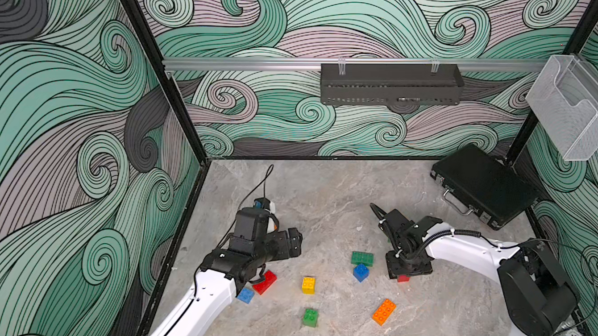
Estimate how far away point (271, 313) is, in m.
0.866
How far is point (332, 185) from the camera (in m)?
1.155
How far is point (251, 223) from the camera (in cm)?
61.7
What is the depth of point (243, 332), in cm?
83.7
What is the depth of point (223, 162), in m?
1.236
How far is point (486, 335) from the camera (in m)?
0.829
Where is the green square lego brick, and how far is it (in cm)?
(309, 317), 82.1 cm
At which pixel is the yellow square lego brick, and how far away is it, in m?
(309, 284), 0.880 m
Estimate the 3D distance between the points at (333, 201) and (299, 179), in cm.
16.1
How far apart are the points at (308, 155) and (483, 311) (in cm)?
79.5
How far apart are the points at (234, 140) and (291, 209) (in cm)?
36.7
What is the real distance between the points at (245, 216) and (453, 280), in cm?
62.5
